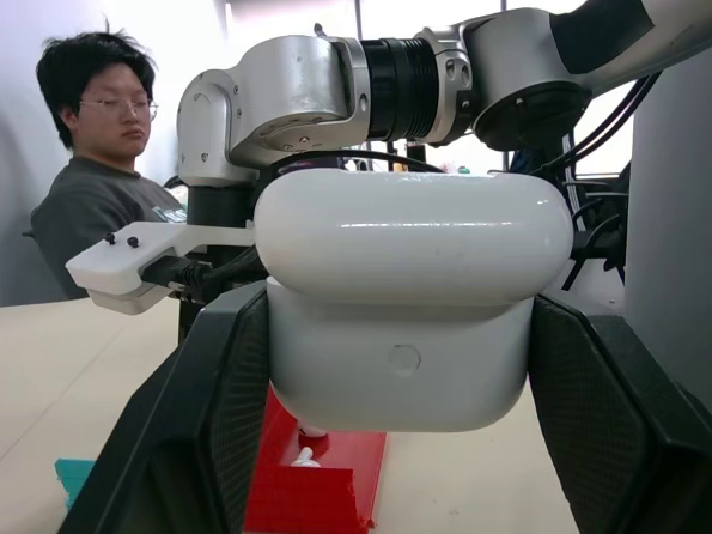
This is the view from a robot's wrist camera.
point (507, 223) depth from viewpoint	76 millimeters.
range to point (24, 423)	398 millimeters.
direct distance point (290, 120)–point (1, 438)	352 millimeters.
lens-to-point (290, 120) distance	256 millimeters.
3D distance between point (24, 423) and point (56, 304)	451 millimeters.
